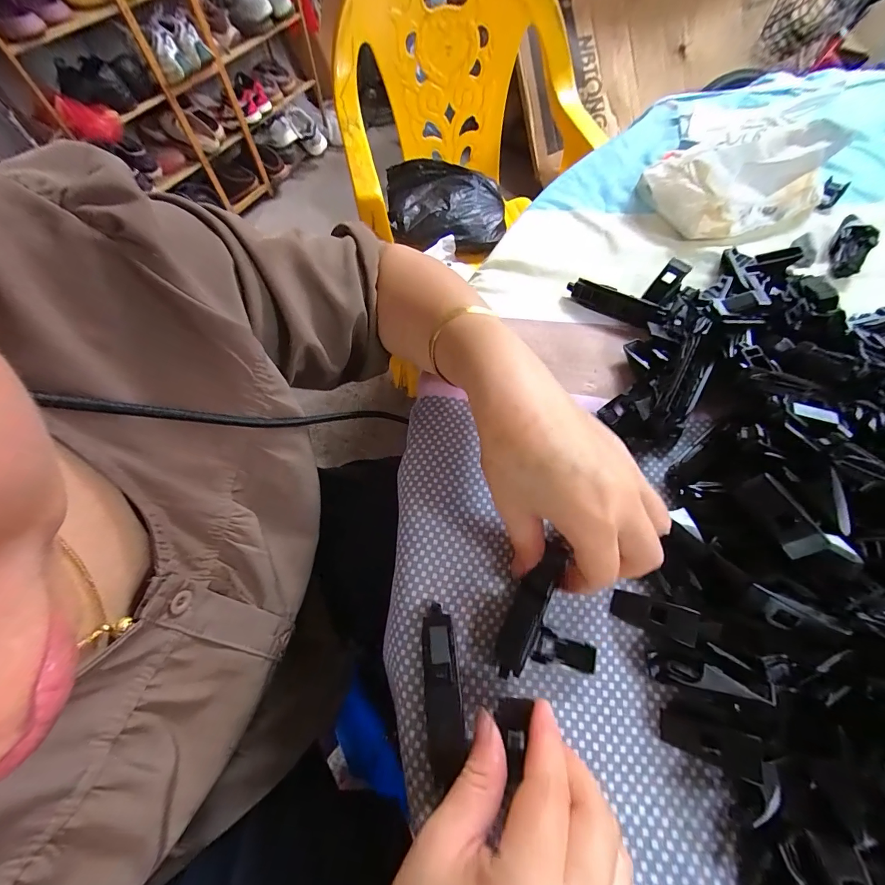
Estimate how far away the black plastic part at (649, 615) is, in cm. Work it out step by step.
Edges: (610, 603), (699, 631)
True size ≈ 5.2 cm
Apparent size = sqrt((699 - 610)^2 + (631 - 603)^2) = 93 px
Focal length ≈ 380 px
Distance from the camera = focal length * true size / apparent size = 380 * 5.2 / 93 = 21.2 cm
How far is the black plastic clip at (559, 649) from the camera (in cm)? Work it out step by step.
Edges: (535, 642), (596, 666)
True size ≈ 3.6 cm
Apparent size = sqrt((596 - 535)^2 + (666 - 642)^2) = 66 px
Distance from the camera = focal length * true size / apparent size = 380 * 3.6 / 66 = 20.7 cm
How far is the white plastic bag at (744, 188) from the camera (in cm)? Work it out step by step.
Edges: (648, 203), (851, 136)
True size ≈ 19.0 cm
Apparent size = sqrt((851 - 648)^2 + (203 - 136)^2) = 214 px
Distance from the camera = focal length * true size / apparent size = 380 * 19.0 / 214 = 33.7 cm
